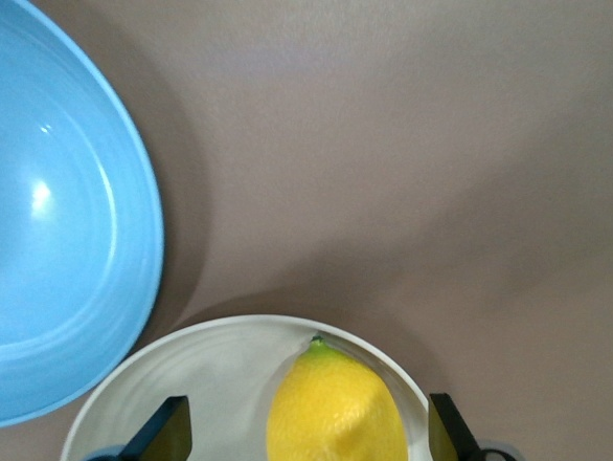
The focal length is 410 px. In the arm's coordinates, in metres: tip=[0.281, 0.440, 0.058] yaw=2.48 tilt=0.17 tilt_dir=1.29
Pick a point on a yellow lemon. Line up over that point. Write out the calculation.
Yellow lemon: pixel (336, 430)
Going straight down, the gripper lands at: (310, 398)
Error right in the image ≈ 0.009 m
Error up in the image ≈ -0.008 m
Image right, in the arm's axes = (cos(yaw), sin(yaw)) = (cos(2.48), sin(2.48)) = (-0.789, 0.614)
Image up, in the arm's axes = (-sin(yaw), cos(yaw)) = (-0.614, -0.789)
Move = error right × image right + error up × image up = 0.009 × (-0.789, 0.614) + (-0.008) × (-0.614, -0.789) = (-0.002, 0.012) m
New position = tip + move = (0.281, 0.440) + (-0.002, 0.012) = (0.279, 0.452) m
Distance to move = √((-0.002)² + 0.012²) = 0.012 m
Lined up already (within 0.02 m)? 0.012 < 0.02, so yes
